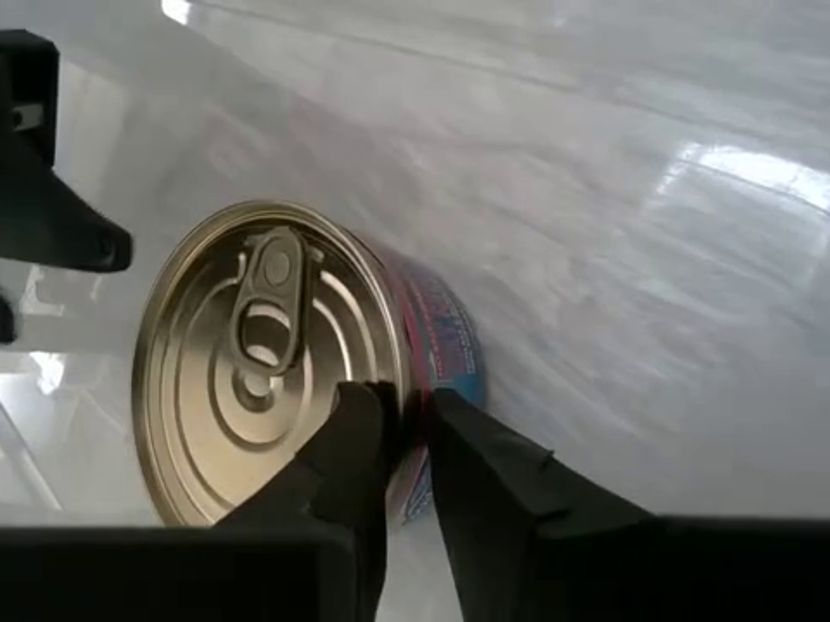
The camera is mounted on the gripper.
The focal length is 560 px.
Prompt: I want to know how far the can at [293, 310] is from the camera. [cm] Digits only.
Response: 11.6

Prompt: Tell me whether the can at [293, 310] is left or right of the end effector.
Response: left

